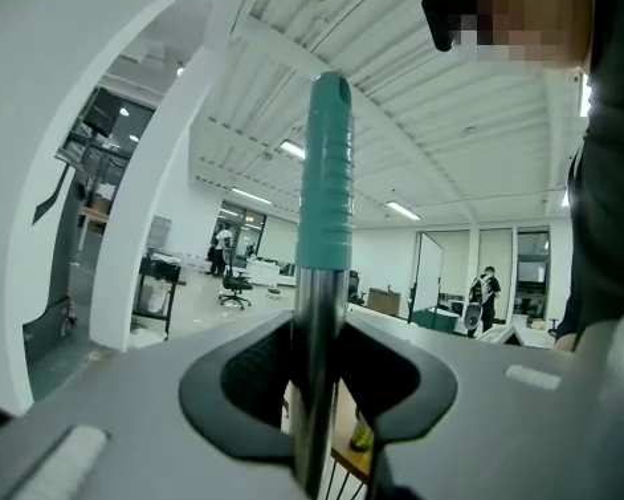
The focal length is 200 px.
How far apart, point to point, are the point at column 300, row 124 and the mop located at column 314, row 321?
roughly 275 centimeters
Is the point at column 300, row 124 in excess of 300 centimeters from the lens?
Nope
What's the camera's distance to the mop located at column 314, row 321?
9 centimeters from the camera.
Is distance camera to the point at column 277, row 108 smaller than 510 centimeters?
Yep
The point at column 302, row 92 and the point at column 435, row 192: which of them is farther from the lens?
The farther one is the point at column 435, row 192.
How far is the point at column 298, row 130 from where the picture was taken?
Its depth is about 243 centimeters.
